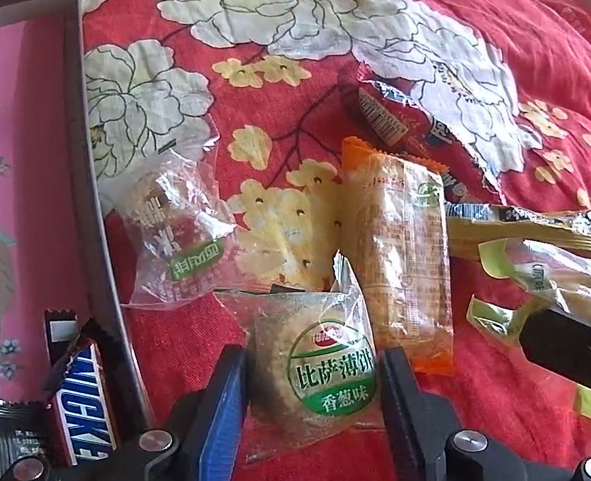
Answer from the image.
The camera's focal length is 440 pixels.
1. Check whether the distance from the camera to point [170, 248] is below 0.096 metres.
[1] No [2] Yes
1
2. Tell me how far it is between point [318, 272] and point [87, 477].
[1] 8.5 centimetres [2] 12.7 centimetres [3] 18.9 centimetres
2
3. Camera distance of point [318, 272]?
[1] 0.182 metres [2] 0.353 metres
1
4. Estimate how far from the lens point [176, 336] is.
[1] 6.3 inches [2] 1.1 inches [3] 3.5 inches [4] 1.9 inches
1
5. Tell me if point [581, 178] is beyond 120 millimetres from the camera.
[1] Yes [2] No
1
